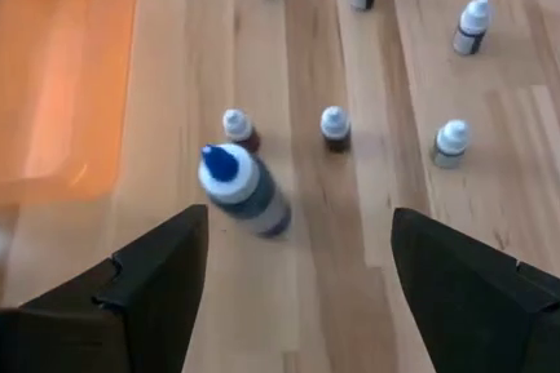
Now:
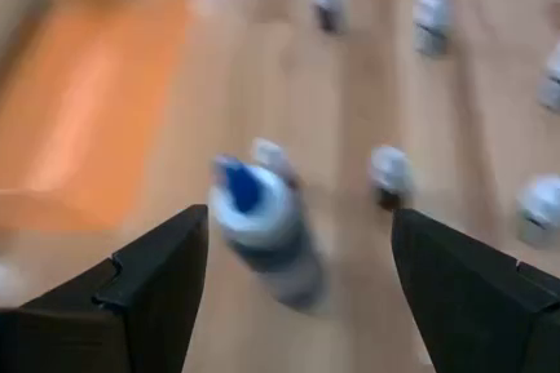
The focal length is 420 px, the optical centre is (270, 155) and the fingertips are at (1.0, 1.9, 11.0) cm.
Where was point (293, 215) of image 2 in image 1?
[262, 175]
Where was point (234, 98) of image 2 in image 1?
[193, 65]
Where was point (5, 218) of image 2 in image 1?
[6, 197]
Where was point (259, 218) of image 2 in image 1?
[235, 183]
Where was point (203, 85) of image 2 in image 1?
[163, 55]
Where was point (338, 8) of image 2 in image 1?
out of view
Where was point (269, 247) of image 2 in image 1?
[245, 200]
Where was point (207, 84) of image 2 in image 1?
[166, 53]
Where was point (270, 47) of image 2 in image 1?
[219, 11]
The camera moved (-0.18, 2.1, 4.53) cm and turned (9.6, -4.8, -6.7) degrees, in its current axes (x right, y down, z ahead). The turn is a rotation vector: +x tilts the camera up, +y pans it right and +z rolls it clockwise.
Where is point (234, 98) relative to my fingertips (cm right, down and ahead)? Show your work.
In image 1: (193, 65)
Lens distortion: small
With the camera's turn undone = (193, 65) rotated by (-9.6, 4.8, 6.7) degrees = (237, 131)
Parallax in y = 131 - 98 = 33 px
Pixels from centre = 131 - 155 = -24 px
Depth = (focal length * move down - pixels from centre * move ahead) / parallax = (420 * 2.1 - (-24) * 4.53) / 33 = (882 - (-108.72)) / 33 = 990.72 / 33 = 30.0 cm
Right of the camera = (x - centre x) * depth / focal length = (234 - 270) * 30.0 / 420 = -2.6 cm
Down from the camera = (y - centre y) * depth / focal length = (98 - 155) * 30.0 / 420 = -4.1 cm
Offset = (right, down, depth) - fingertips = (-2.6, -4.1, 30.0) - (1.0, 1.9, 11.0) = (-3.6, -6.0, 19.0) cm
Between the fingers? no
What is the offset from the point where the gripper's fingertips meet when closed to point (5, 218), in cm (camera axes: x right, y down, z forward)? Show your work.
In image 1: (6, 197)
Lens distortion: small
With the camera's turn undone = (6, 197) rotated by (-9.6, 4.8, 6.7) degrees = (40, 237)
Parallax in x = 40 - 5 = 35 px
Pixels from centre = 40 - 270 = -230 px
Depth = (focal length * move right - pixels from centre * move ahead) / parallax = (420 * (-0.18) - (-230) * 4.53) / 35 = (-75.6 - (-1041.9)) / 35 = 966.3 / 35 = 27.6 cm
Right of the camera ≈ -17.6 cm
Down from the camera ≈ 4.2 cm
Offset = (right, down, depth) - fingertips = (-17.6, 4.2, 27.6) - (1.0, 1.9, 11.0) = (-18.6, 2.3, 16.6) cm
Between the fingers? no
